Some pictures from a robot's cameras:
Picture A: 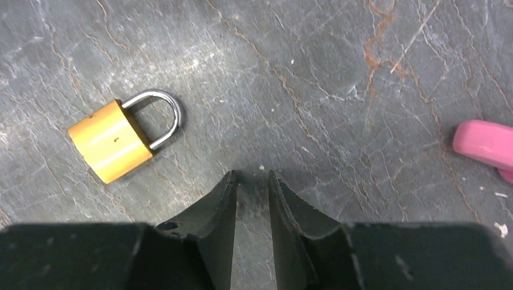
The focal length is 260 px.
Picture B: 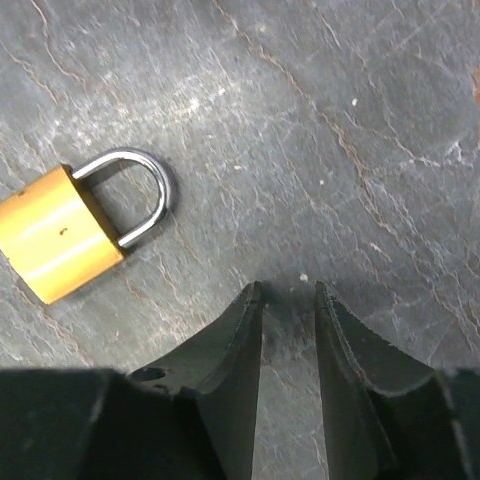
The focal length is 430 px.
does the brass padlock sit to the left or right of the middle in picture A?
left

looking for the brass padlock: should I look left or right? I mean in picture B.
left

